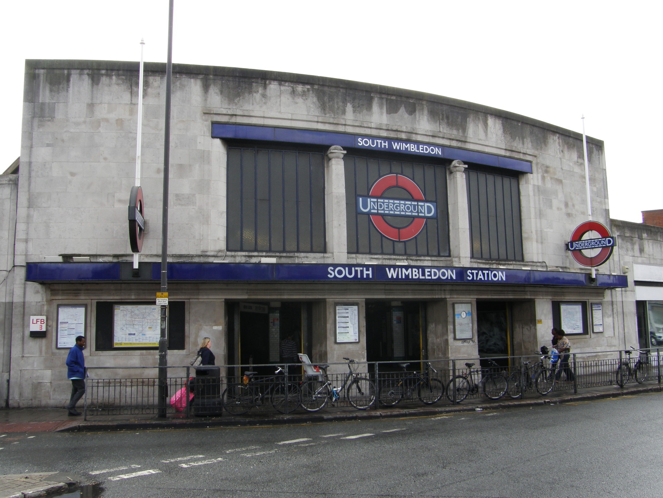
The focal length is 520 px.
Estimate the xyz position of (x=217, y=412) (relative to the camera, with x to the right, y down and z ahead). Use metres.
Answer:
(-2.40, 3.42, 10.84)

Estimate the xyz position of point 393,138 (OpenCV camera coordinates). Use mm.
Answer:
(1871, -3357, 15695)

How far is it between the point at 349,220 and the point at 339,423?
254 inches

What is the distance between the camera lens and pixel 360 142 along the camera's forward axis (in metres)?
15.2

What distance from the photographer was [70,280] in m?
12.2

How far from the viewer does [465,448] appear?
8016 mm

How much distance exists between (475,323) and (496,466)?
9441 mm

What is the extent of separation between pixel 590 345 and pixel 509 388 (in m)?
7.55

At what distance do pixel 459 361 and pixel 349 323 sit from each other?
379 cm

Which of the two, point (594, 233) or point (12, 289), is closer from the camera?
point (12, 289)

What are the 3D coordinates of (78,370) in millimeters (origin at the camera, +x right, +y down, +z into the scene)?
(-5462, 2621, 11164)

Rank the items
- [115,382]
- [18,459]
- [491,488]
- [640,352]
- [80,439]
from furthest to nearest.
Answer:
[640,352], [115,382], [80,439], [18,459], [491,488]

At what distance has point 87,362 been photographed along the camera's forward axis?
12.8 metres

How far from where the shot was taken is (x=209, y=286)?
43.9ft

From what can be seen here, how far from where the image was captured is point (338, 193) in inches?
581

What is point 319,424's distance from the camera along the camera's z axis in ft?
34.5

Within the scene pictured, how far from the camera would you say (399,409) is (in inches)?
460

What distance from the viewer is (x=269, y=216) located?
1453 centimetres

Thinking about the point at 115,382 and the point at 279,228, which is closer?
the point at 115,382

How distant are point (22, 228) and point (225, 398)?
6815 mm

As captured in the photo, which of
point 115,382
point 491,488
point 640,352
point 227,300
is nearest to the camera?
point 491,488

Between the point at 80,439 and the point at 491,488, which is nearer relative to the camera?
the point at 491,488

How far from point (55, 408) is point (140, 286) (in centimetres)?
345
